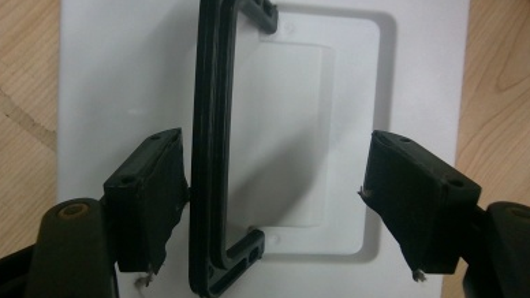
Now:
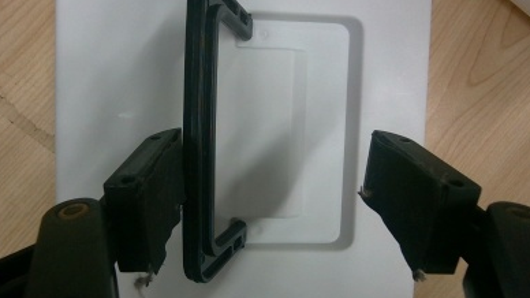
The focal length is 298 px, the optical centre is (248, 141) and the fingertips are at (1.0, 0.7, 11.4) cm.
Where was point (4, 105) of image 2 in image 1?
out of view
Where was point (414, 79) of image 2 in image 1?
[448, 82]
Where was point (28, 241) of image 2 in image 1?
[24, 243]
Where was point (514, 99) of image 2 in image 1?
out of view
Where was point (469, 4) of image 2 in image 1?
[501, 5]
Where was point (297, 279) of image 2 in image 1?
[316, 293]
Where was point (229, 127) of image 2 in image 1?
[244, 127]
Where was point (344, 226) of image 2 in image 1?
[368, 236]
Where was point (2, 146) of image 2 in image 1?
out of view
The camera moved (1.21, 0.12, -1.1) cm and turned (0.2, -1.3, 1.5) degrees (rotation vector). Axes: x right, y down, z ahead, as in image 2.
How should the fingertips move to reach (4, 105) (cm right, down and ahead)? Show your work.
Match in image 1: out of view, so can't triangulate
Depth by eye ≈ 16.3 cm
Right of the camera ≈ -13.5 cm
Down from the camera ≈ -2.0 cm
Offset = (right, down, depth) - fingertips = (-13.5, -2.0, 16.3) - (1.0, 0.7, 11.4) = (-14.5, -2.7, 4.9) cm
If I closed now, would that point be between the fingertips? no
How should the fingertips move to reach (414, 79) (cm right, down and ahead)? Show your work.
Match in image 1: (448, 82)
Lens distortion: small
With the camera's turn undone = (448, 82) rotated by (-0.2, 1.3, -1.5) degrees = (456, 77)
Disparity in x = 456 - 414 = 42 px
Pixels from centre = 456 - 248 = 208 px
Depth = (focal length * move right - pixels from centre * move ahead) / disparity = (298 * 1.21 - 208 * (-1.1)) / 42 = (360.58 - (-228.8)) / 42 = 589.38 / 42 = 14.0 cm
Right of the camera = (x - centre x) * depth / focal length = (414 - 248) * 14.0 / 298 = 7.8 cm
Down from the camera = (y - centre y) * depth / focal length = (79 - 141) * 14.0 / 298 = -2.9 cm
Offset = (right, down, depth) - fingertips = (7.8, -2.9, 14.0) - (1.0, 0.7, 11.4) = (6.8, -3.6, 2.6) cm
If I closed now, would that point be between the fingertips? no
